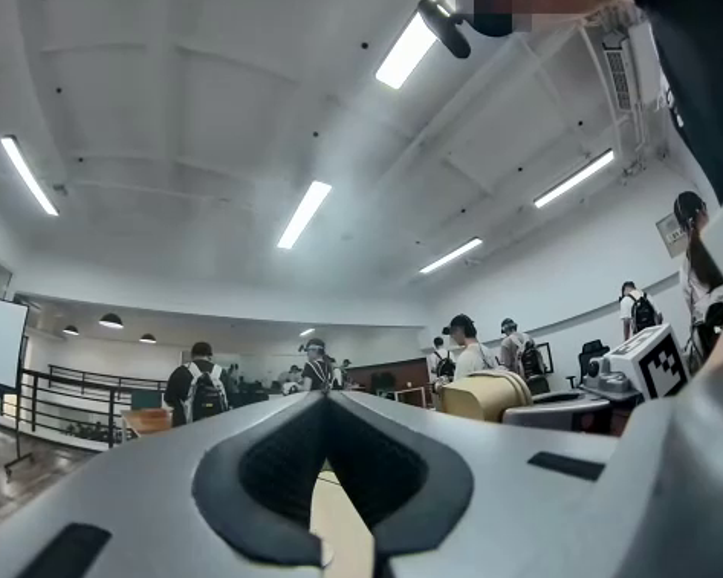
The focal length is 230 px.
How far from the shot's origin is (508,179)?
3.157 m

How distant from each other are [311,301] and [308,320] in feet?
1.198

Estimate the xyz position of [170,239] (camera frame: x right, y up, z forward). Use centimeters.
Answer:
(-316.2, 82.4, 302.4)

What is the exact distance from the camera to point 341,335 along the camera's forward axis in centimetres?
718.7

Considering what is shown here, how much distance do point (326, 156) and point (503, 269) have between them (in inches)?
165.25

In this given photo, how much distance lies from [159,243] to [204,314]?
144.7 centimetres

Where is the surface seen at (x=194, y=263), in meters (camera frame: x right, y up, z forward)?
(-2.714, 0.403, 3.185)

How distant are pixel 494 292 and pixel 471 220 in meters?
1.722

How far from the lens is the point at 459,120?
2224mm

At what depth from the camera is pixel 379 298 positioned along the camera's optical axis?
208.61 inches

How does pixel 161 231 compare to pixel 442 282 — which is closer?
pixel 161 231

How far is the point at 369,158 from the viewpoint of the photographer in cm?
274.7

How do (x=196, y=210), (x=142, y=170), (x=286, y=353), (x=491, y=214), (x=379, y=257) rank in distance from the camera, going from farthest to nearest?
(x=286, y=353) → (x=379, y=257) → (x=491, y=214) → (x=196, y=210) → (x=142, y=170)

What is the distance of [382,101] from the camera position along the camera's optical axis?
2051 millimetres

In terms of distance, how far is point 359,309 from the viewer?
487.5 cm

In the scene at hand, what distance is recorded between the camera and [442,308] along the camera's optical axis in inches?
223.23

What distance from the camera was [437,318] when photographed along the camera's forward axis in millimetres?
5728

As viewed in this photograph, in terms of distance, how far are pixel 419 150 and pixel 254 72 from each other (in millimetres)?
2061

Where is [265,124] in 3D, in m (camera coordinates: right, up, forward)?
(-1.020, 1.847, 2.085)

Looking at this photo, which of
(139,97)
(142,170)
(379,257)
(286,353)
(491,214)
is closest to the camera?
(139,97)

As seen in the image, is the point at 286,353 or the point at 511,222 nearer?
the point at 511,222

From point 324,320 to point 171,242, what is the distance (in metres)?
3.075

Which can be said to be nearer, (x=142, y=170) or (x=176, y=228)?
(x=142, y=170)
